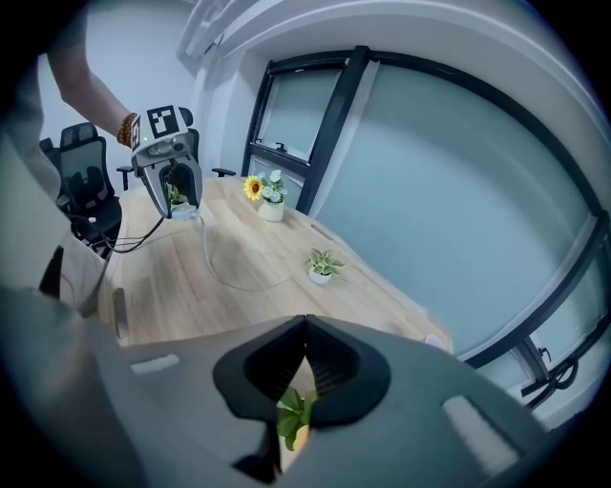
In the depth comparison of the point at (196,273) and the point at (338,180), the closer one is the point at (196,273).
Looking through the camera, the point at (185,153) is about 19.8 centimeters away.
From the viewpoint of this photo, the point at (233,249) is 38.4 centimeters away.
The range from the camera to the point at (235,293) is 28.8 centimeters.
